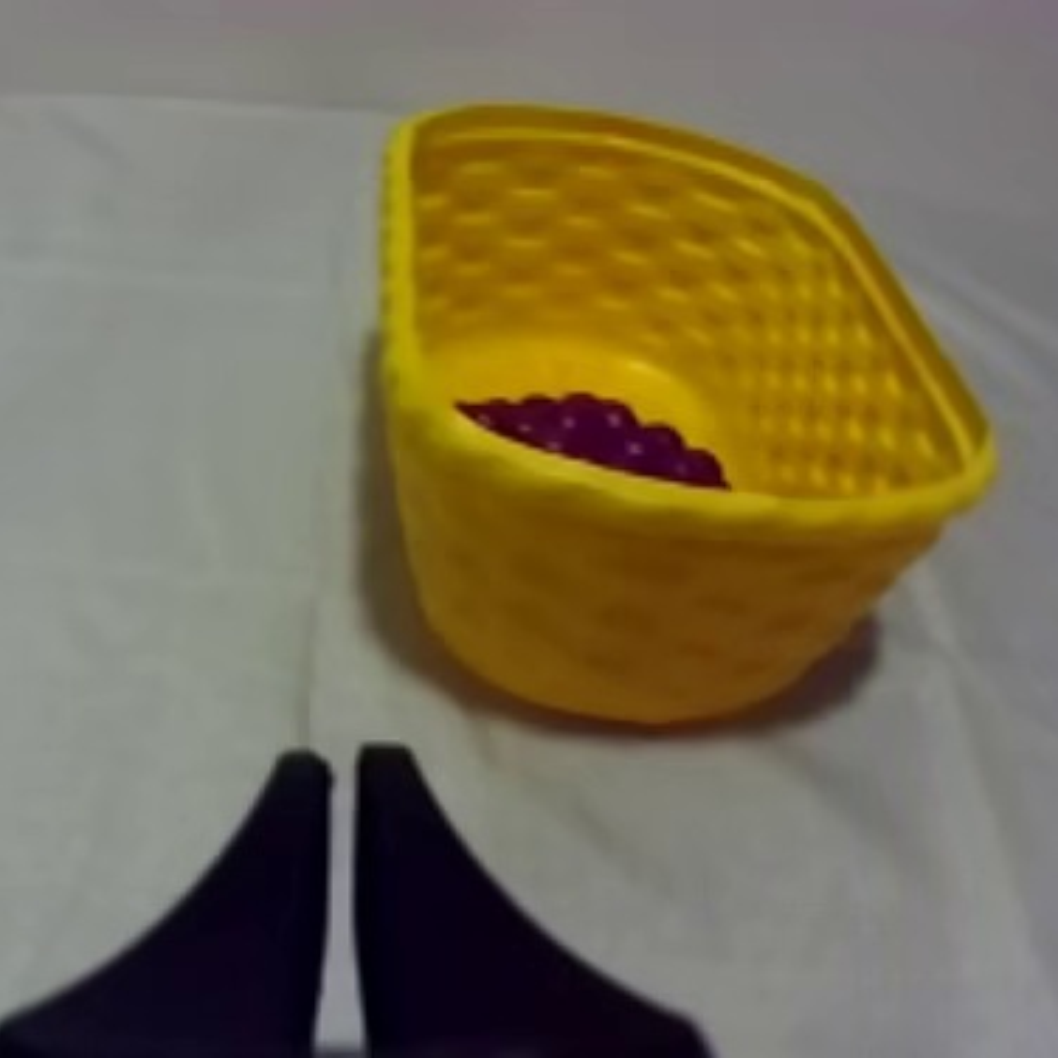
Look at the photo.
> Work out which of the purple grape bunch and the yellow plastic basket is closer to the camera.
the purple grape bunch
